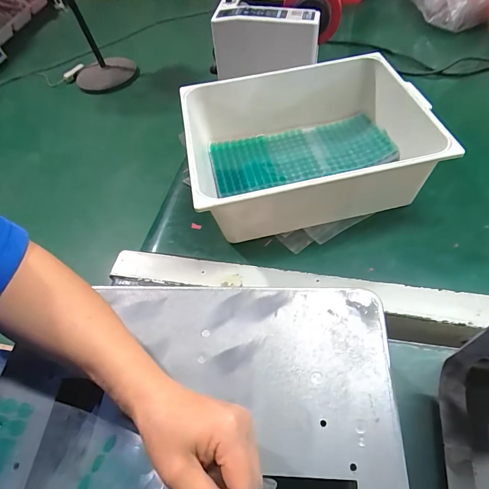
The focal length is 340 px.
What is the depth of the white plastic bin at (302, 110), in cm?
55.0
